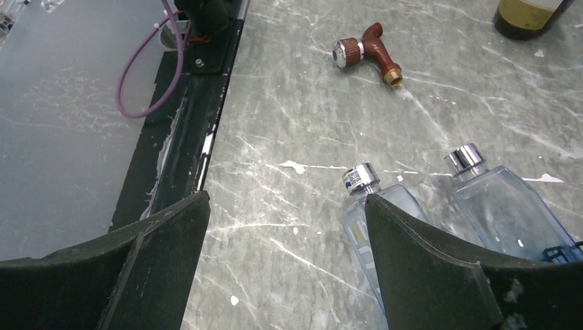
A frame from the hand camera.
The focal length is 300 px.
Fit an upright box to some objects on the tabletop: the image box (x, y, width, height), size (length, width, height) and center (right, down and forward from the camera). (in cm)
brown faucet: [333, 23, 70, 64], [10.4, 7.8, 3.6], [10.1, -14.7, 41.3] cm

